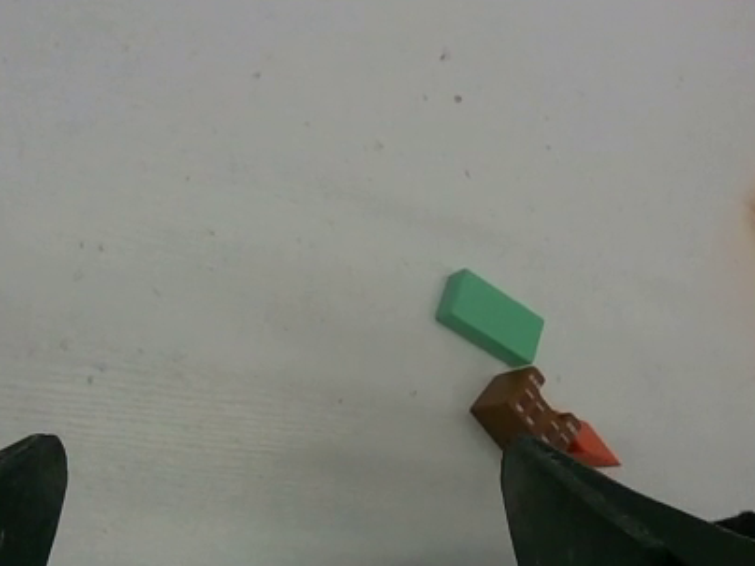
(1) If you had to point to where the green block at pixel column 494, row 322 is, would you point left or right of centre?
Solution: right
(2) If a grasp were aimed at the exact centre of this view, on which side of the gripper would the green block at pixel column 494, row 322 be, right or left?
Solution: right
